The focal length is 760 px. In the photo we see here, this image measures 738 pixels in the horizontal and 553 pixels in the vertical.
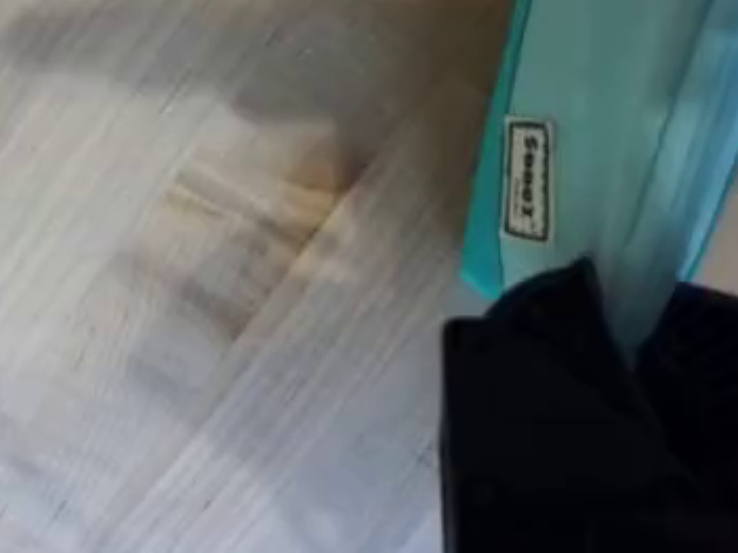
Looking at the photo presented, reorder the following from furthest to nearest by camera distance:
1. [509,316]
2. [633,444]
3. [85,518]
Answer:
[85,518] → [509,316] → [633,444]

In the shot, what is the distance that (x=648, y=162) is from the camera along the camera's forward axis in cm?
16.6

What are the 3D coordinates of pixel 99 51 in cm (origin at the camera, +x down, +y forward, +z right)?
(-6.9, 23.8, -8.2)

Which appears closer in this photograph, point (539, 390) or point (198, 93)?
point (539, 390)

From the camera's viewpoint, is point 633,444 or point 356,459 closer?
point 633,444

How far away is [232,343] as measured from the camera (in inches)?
10.12

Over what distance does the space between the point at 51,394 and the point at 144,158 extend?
0.266ft

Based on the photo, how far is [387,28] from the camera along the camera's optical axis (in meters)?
0.244

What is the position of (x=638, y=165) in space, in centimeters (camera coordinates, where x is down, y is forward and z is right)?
(-2.5, 16.9, 6.1)

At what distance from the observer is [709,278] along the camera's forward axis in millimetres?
269

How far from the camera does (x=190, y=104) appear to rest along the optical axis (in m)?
0.243

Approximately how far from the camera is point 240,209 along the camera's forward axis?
0.250 m

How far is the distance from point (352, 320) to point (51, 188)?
0.337 ft

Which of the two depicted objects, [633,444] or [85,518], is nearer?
[633,444]

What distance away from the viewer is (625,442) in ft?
0.431

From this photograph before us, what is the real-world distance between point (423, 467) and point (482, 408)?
0.136 metres

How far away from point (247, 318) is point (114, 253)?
4.6 cm

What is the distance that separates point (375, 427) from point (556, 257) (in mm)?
108

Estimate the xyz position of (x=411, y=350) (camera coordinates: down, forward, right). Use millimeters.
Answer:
(25, 263, 15)

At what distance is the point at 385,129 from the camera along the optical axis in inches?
9.81

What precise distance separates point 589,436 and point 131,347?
0.167 m

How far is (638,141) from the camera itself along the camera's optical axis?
6.64 inches

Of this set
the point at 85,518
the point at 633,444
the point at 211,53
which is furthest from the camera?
the point at 85,518
